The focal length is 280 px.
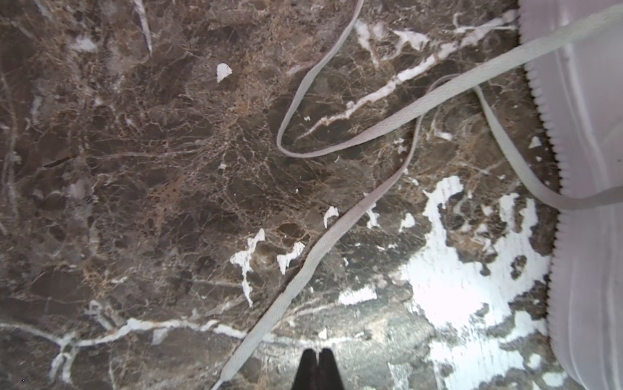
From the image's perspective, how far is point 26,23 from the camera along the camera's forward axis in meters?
0.17

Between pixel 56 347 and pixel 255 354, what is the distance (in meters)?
0.13

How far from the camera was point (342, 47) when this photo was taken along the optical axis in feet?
0.56

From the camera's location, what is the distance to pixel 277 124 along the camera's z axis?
171mm

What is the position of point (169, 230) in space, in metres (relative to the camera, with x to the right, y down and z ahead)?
(-0.087, 0.020, 0.175)

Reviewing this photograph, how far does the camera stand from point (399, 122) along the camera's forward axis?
16.3 cm

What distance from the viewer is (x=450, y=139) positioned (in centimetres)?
17.0

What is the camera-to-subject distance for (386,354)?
6.93 inches

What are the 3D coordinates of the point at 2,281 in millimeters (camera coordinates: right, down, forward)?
(-193, 51, 178)

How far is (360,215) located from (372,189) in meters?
0.02

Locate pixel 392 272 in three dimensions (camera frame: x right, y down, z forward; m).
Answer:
(0.050, 0.045, 0.174)

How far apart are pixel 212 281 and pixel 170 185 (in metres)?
0.06

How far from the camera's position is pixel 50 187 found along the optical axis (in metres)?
0.17

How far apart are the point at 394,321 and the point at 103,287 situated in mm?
182

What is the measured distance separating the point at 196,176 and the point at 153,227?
40mm

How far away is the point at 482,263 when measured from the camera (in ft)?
0.57

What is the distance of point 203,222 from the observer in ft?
0.57

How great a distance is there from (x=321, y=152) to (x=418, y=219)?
70 mm
